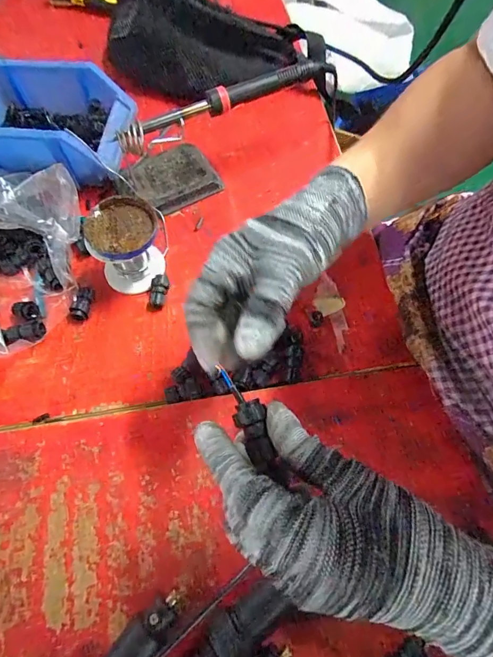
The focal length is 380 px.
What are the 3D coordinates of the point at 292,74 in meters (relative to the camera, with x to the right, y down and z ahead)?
(0.048, -0.272, 0.411)

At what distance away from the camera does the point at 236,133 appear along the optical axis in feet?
1.612

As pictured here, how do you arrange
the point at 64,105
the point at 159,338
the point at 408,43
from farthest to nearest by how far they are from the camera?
the point at 408,43
the point at 64,105
the point at 159,338

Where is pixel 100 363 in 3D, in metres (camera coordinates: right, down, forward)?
(-0.145, 0.035, 0.369)

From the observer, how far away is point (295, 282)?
0.721ft

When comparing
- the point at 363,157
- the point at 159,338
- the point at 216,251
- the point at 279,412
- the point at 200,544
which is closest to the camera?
the point at 279,412

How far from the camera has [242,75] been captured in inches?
20.56

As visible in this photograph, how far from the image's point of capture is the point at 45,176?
0.367 meters

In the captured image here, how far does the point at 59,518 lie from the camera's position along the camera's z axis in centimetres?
30.3

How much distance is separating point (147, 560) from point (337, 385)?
21.7cm

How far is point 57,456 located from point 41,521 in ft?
0.166

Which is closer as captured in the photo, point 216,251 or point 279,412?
point 279,412

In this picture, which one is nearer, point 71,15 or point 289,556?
point 289,556

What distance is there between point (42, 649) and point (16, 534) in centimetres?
8.2

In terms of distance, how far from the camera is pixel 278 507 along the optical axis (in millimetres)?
166

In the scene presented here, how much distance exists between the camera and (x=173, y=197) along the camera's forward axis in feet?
1.426

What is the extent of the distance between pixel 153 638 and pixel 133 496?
95 mm

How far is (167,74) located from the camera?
52.1 cm

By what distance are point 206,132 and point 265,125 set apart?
80 mm

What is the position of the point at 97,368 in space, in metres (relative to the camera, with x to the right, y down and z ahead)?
(-0.147, 0.040, 0.366)

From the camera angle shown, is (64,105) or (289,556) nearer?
(289,556)

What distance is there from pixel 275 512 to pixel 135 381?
0.232 metres

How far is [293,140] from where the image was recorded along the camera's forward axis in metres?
0.493
